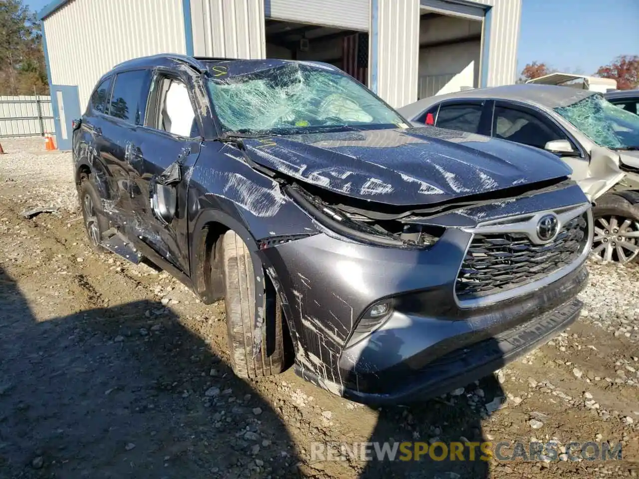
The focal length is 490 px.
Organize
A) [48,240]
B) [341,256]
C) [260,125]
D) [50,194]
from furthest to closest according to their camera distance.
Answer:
[50,194]
[48,240]
[260,125]
[341,256]

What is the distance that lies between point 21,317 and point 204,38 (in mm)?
6394

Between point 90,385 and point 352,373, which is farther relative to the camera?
point 90,385

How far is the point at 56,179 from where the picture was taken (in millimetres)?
10531

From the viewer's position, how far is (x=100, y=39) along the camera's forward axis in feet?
41.5

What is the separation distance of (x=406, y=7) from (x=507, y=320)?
442 inches

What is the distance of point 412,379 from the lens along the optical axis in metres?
2.05

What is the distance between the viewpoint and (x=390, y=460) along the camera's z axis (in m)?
2.34

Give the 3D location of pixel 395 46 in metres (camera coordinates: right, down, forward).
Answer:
(1.85, -4.71, 11.82)

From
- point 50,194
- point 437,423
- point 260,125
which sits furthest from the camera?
point 50,194

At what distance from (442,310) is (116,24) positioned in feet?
39.7

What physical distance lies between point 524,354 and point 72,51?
54.7 ft

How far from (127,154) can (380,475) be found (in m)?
2.90

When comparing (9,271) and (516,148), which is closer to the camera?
(516,148)

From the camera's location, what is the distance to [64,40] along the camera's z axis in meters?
15.5

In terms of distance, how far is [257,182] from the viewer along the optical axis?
2.46 m

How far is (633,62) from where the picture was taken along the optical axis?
143 feet

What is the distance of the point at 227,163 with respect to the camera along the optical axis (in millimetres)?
2684

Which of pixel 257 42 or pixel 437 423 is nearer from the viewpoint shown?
pixel 437 423

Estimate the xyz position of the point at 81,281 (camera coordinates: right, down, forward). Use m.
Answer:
(-2.25, 0.39, 4.59)

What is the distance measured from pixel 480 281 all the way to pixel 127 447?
6.20 feet

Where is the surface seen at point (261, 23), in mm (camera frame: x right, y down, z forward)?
(-1120, -4168, 9352)

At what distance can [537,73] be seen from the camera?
47719 millimetres
